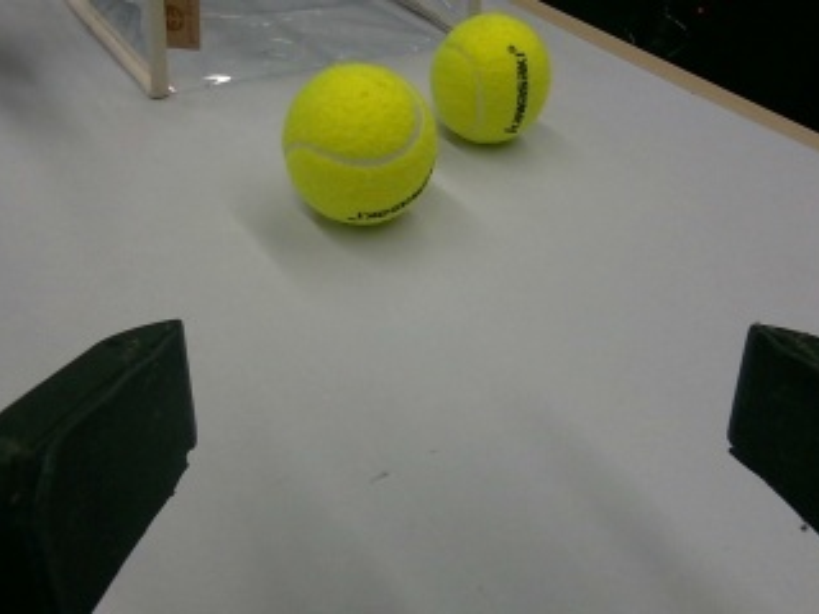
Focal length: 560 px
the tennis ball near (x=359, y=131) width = 6.2 centimeters.
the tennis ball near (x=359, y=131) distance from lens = 20.9 centimeters.
